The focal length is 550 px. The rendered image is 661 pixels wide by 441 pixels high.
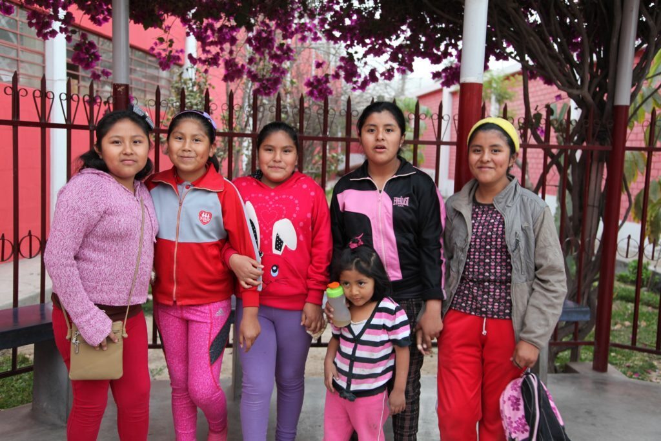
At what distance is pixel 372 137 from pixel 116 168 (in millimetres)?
1079

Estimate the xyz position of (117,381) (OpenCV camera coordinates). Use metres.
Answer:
(-0.89, 0.68, 2.31)

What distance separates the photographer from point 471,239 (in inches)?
93.4

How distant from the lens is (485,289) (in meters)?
2.36

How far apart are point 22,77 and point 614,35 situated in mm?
7178

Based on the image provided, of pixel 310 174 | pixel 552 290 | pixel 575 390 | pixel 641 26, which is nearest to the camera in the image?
pixel 552 290

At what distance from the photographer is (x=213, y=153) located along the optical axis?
2.53m

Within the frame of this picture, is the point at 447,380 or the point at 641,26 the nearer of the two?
the point at 447,380

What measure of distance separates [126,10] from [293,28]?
3047 millimetres

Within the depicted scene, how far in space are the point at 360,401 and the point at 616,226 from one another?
2.59 meters

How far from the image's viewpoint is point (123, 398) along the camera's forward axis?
232 cm

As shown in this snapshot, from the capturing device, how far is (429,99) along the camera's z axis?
2248 centimetres

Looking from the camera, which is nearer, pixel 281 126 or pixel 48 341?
pixel 281 126

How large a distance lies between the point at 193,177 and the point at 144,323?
2.23 feet

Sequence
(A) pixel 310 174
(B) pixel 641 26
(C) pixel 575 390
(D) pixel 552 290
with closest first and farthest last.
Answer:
(D) pixel 552 290 < (C) pixel 575 390 < (B) pixel 641 26 < (A) pixel 310 174

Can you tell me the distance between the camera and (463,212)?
2.42 meters

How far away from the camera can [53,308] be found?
2252 millimetres

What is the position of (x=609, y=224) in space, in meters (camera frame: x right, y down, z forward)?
(1.99, 0.03, 3.93)

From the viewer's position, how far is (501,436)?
7.84ft

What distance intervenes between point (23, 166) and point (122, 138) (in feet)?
20.8

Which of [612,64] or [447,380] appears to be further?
[612,64]

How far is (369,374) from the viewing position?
2307mm

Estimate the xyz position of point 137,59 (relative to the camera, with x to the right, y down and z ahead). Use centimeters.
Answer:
(-355, -296, 1014)
